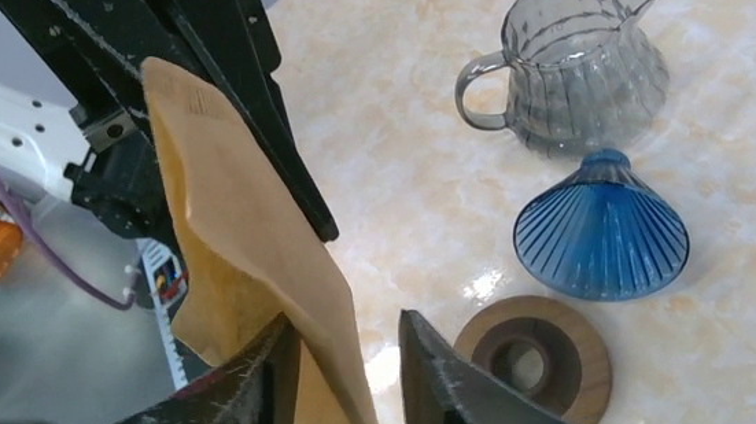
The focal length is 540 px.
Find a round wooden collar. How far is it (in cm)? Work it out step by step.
Location: (572, 389)
Opposite edges: (483, 310), (610, 392)
Size in pixels = √((610 - 483)² + (392 - 310)²) = 151 px
True size ≈ 9.2 cm
Distance = focal length × true size / size in pixels = 540 × 9.2 / 151 = 32.9 cm
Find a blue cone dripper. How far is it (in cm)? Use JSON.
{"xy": [600, 238], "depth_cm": 33.5}
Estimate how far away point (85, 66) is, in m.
0.18
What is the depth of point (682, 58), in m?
0.38
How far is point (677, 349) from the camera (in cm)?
31.0
